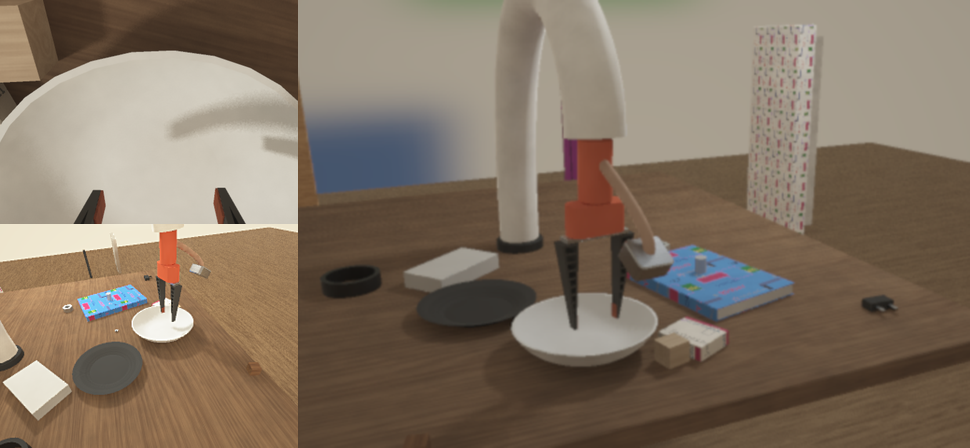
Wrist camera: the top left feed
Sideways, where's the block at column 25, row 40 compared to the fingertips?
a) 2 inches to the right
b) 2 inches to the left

b

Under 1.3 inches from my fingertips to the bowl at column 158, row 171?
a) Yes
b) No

b

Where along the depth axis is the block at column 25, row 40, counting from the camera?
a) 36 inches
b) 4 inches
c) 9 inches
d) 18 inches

b

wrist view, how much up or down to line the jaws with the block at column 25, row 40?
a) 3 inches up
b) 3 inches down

a

